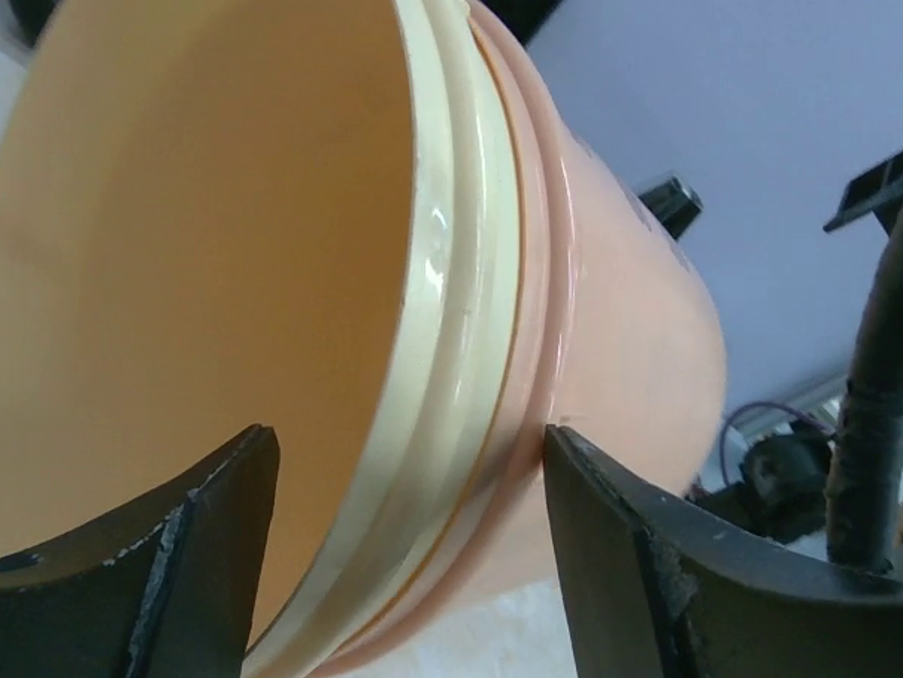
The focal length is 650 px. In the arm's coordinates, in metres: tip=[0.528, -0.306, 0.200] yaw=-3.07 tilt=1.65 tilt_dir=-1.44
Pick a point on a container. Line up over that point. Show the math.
Container: at (212, 269)
Going straight down, the gripper lands at: (407, 442)
Gap right in the picture ≈ -0.043 m
Gap up in the picture ≈ 0.098 m
Picture right, in the arm's axes = (cos(yaw), sin(yaw)) = (cos(-3.07), sin(-3.07)) = (-0.997, -0.072)
Picture up, in the arm's axes = (-sin(yaw), cos(yaw)) = (0.072, -0.997)
Move = gap right × picture right + gap up × picture up = -0.043 × (-0.997, -0.072) + 0.098 × (0.072, -0.997) = (0.050, -0.095) m
Target = tip + move = (0.528, -0.306) + (0.050, -0.095) = (0.578, -0.401) m
Length of the move = √(0.050² + (-0.095)²) = 0.107 m
Lined up before the move (within 0.02 m)? 0.107 ≥ 0.02, so no
